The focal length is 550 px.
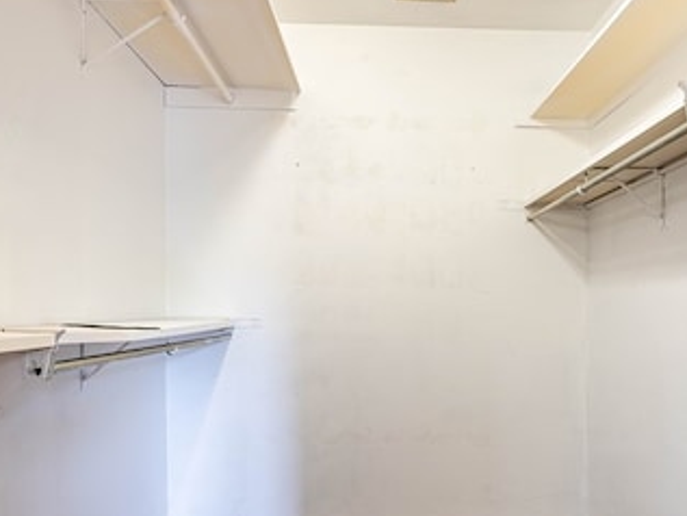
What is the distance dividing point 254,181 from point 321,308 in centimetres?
67

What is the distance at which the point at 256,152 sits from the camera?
2.66m

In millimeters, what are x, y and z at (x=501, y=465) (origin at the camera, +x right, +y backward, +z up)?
(756, -2422, -986)

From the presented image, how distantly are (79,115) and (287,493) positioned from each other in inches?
68.2

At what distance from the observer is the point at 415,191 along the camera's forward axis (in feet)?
8.49

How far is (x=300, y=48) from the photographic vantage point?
8.77ft

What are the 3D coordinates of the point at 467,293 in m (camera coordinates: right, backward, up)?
(0.59, -2.52, -0.18)

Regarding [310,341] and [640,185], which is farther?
[310,341]

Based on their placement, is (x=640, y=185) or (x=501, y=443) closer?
(x=640, y=185)

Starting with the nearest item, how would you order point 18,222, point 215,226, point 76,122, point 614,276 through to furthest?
point 18,222 → point 76,122 → point 614,276 → point 215,226

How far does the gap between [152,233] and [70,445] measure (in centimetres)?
99

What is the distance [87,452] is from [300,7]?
198 cm

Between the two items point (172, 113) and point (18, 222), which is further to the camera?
point (172, 113)

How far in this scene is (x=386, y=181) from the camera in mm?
2599

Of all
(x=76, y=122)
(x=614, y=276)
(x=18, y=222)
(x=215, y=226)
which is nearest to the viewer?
(x=18, y=222)

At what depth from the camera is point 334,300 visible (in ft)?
8.40

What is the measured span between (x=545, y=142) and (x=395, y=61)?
80 centimetres

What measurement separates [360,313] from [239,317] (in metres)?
0.56

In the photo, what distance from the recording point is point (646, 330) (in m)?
1.94

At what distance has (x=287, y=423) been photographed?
2.51m

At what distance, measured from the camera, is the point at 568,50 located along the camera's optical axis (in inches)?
102

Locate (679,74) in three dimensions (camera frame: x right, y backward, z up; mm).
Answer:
(1164, -1839, 621)

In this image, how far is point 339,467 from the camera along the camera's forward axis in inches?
97.4
